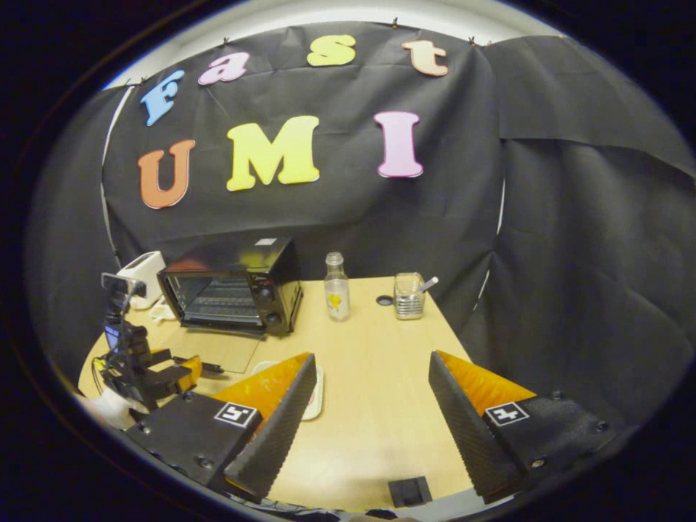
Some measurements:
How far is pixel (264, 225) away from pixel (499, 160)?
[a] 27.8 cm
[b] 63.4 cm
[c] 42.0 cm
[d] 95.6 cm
[d] 95.6 cm

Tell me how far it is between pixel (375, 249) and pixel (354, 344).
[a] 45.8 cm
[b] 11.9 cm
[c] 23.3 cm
[a] 45.8 cm

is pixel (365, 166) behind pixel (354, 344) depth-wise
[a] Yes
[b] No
[a] Yes

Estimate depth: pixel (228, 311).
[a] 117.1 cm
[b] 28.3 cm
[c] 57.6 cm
[c] 57.6 cm

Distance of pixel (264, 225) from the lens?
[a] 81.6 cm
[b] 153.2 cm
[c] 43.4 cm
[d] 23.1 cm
[a] 81.6 cm

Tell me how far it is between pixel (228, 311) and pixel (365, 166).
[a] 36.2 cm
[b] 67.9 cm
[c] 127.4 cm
[b] 67.9 cm

